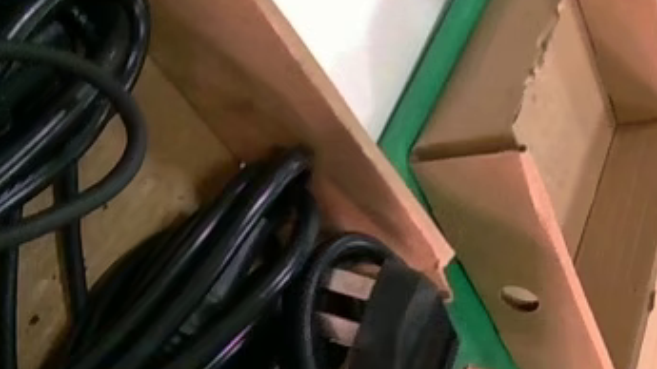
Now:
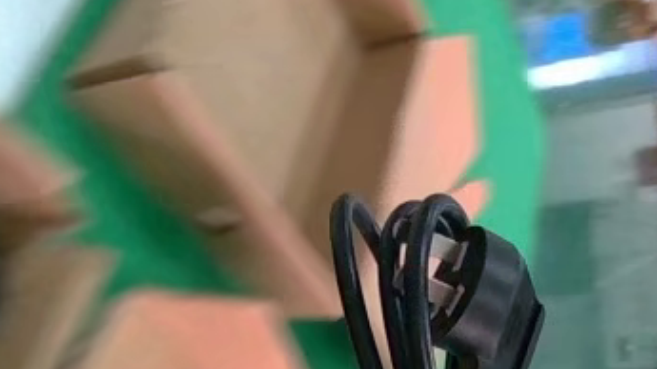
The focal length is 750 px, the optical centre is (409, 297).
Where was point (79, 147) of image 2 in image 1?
hidden
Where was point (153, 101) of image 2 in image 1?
[506, 178]
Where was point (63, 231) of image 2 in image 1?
hidden
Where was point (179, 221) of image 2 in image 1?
[480, 295]
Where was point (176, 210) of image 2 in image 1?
[481, 283]
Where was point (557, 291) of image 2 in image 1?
out of view
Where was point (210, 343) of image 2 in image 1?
out of view
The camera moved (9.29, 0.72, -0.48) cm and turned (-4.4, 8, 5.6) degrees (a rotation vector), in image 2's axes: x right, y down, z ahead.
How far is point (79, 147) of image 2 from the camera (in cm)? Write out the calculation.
Same point in image 1: hidden, so can't triangulate
Depth ≈ 31.5 cm
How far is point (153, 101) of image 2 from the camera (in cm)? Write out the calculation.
Same point in image 1: (506, 178)
Lens distortion: small
Corrected for the turn = (506, 178) rotated by (4.4, -8, -5.6) degrees = (387, 115)
Shift in x = 387 - 153 = 234 px
Pixels from centre = 387 - 409 = -22 px
Depth = (focal length × move right - pixels from centre × move ahead) / shift = (750 × 9.29 - (-22) × (-0.48)) / 234 = (6967.5 - 10.56) / 234 = 6956.94 / 234 = 29.7 cm
